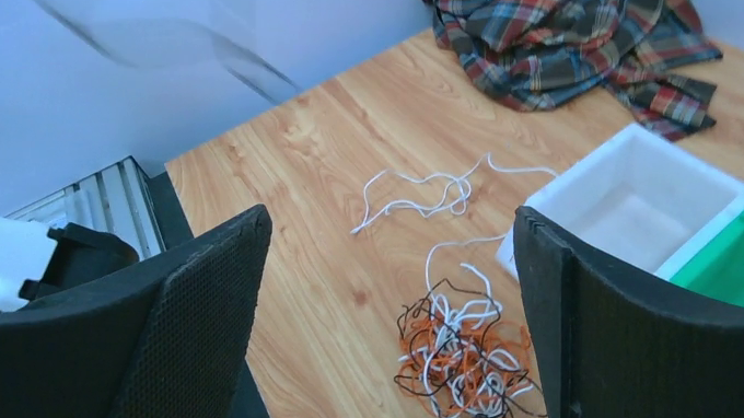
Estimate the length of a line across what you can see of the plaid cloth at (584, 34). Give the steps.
Physical size ≈ 43.7 cm
Edge pixels: (423, 2), (712, 60)
Apparent size = √((712 - 423)² + (60 - 2)²) = 295 px
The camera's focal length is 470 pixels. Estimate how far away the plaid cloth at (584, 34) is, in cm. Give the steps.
Distance from the camera = focal length · physical size / apparent size = 470 · 43.7 / 295 = 69.6 cm
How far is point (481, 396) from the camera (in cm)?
36.9
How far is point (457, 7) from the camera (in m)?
0.712
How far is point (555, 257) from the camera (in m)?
0.106
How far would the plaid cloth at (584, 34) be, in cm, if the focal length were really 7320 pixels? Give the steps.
Distance from the camera = focal length · physical size / apparent size = 7320 · 43.7 / 295 = 1084.4 cm
